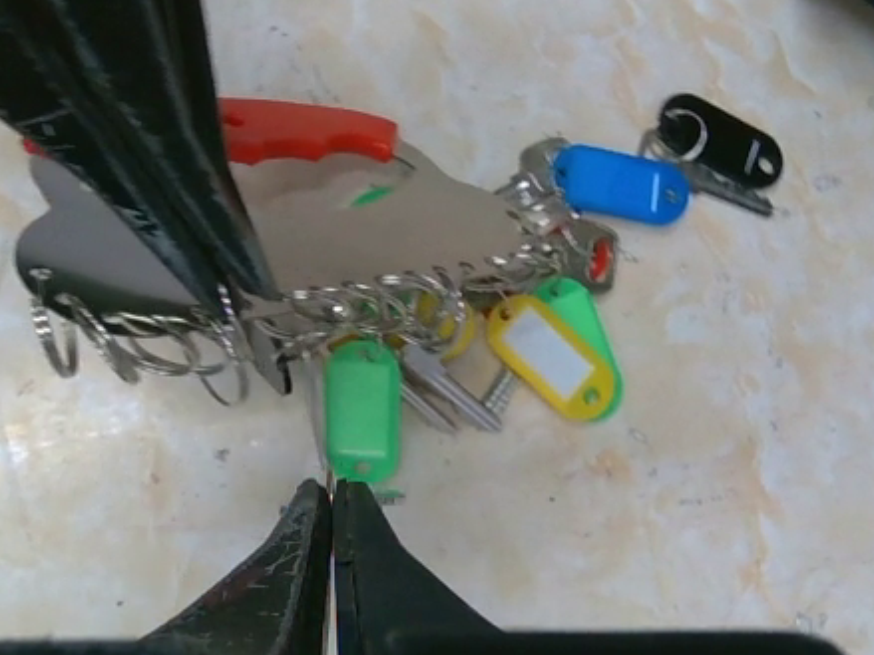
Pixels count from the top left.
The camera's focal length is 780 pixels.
Can you tell whether the blue-tagged key is broader than 10 mm? Write 1 for yes and 0 for no.
Answer:
1
how big is the blue-tagged key lengthwise
Reply in plain English.
Answer:
I make the blue-tagged key about 48 mm.
